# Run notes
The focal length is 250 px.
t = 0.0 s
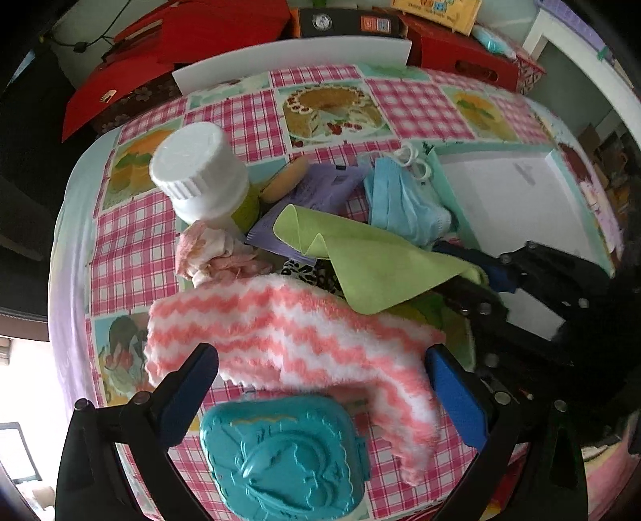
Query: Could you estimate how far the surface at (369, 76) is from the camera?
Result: about 26.0 centimeters
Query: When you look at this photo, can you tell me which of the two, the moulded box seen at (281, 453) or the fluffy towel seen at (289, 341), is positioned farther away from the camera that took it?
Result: the fluffy towel
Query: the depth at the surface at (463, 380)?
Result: about 7.4 centimeters
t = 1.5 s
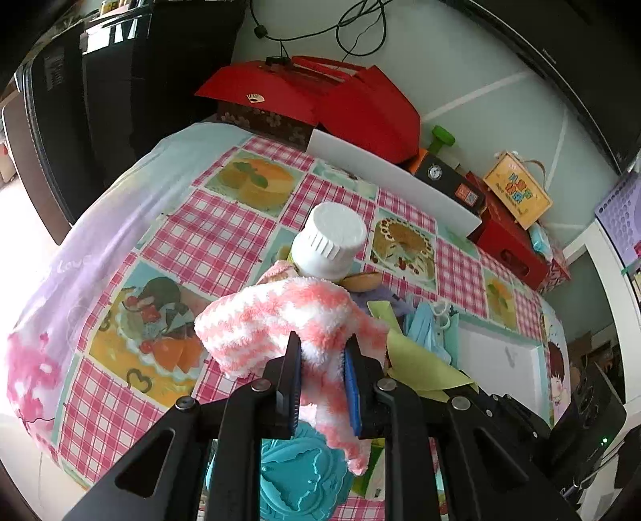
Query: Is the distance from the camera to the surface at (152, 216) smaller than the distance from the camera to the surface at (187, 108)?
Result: yes
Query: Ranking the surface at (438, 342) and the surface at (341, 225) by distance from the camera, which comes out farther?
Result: the surface at (438, 342)
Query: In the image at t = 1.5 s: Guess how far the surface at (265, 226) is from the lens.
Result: about 29.8 centimeters
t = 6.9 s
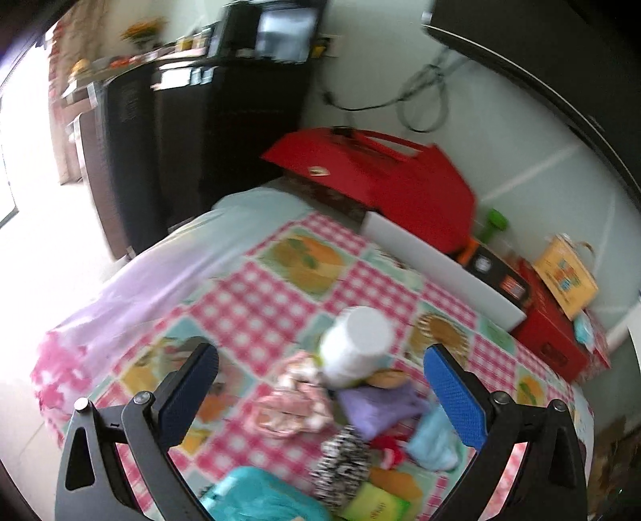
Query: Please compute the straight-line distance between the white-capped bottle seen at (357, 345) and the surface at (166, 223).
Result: about 62.9 centimeters
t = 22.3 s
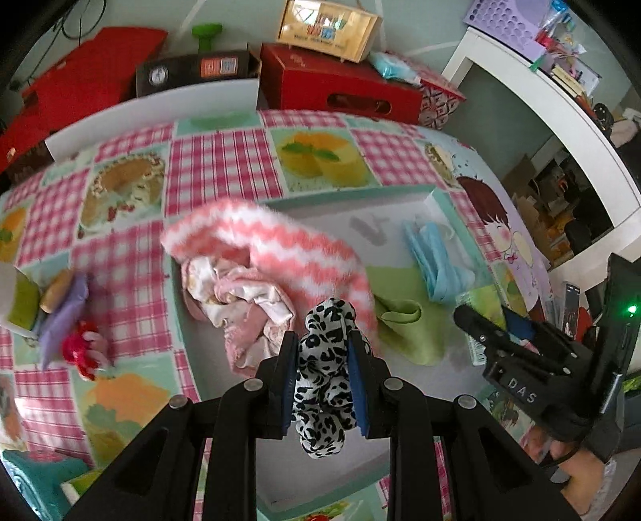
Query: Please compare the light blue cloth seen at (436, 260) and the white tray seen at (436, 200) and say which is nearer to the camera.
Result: the light blue cloth
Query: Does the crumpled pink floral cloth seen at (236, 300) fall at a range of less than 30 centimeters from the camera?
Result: yes
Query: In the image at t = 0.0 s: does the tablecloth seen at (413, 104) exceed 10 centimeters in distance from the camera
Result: yes
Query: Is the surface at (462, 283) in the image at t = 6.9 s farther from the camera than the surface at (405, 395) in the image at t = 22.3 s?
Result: yes
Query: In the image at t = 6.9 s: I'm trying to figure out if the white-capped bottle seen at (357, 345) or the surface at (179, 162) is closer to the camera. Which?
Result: the white-capped bottle seen at (357, 345)
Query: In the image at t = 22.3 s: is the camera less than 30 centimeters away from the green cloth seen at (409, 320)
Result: yes
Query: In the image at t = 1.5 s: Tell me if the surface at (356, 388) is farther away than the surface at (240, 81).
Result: no
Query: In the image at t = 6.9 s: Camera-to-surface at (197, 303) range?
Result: about 28.2 centimeters
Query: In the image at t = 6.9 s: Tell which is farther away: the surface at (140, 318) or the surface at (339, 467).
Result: the surface at (140, 318)
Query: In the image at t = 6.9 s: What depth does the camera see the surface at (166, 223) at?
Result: about 57.7 centimeters
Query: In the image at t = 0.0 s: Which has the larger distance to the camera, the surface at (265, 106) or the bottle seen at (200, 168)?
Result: the surface at (265, 106)
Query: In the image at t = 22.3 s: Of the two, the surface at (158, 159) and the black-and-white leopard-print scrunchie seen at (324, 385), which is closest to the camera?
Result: the black-and-white leopard-print scrunchie seen at (324, 385)
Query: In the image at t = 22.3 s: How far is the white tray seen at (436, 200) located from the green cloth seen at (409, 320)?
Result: about 19.0 centimeters
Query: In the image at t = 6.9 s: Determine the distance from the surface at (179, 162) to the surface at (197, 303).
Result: about 58.7 centimeters
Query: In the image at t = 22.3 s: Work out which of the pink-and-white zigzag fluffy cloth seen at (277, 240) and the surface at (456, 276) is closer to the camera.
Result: the pink-and-white zigzag fluffy cloth seen at (277, 240)
